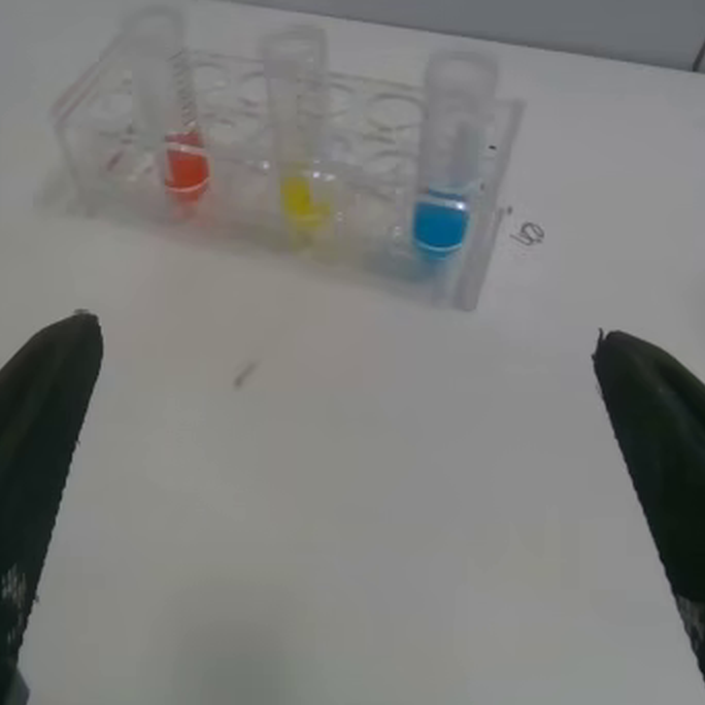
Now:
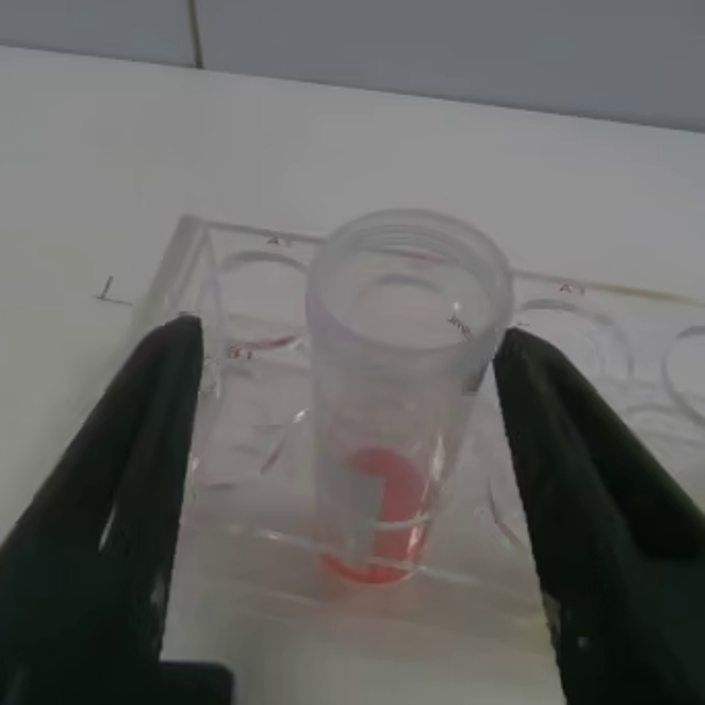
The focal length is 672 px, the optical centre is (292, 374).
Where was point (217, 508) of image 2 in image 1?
[132, 191]
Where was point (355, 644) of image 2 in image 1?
[182, 243]
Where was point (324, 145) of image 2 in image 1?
[241, 40]
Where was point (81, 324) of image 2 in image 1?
[85, 121]
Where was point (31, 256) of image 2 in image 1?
[65, 90]
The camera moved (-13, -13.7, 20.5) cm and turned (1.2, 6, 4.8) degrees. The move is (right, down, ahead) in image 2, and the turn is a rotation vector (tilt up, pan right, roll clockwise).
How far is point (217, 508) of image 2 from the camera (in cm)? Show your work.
Same point in image 1: (132, 191)
Lens distortion: small
Without the rotation = (132, 191) rotated by (-1.2, -6, -4.8) degrees = (42, 218)
Parallax in y = 218 - 508 = -290 px
Pixels from centre = 218 - 374 = -156 px
Depth = (focal length * move down - pixels from centre * move ahead) / parallax = (672 * (-13.7) - (-156) * 20.5) / (-290) = (-9206.4 - (-3198)) / (-290) = -6008.4 / (-290) = 20.7 cm
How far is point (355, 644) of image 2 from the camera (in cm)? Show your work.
Same point in image 1: (182, 243)
Lens distortion: small
Without the rotation = (182, 243) rotated by (-1.2, -6, -4.8) degrees = (99, 267)
Parallax in y = 267 - 644 = -377 px
Pixels from centre = 267 - 374 = -107 px
Depth = (focal length * move down - pixels from centre * move ahead) / parallax = (672 * (-13.7) - (-107) * 20.5) / (-377) = (-9206.4 - (-2193.5)) / (-377) = -7012.9 / (-377) = 18.6 cm
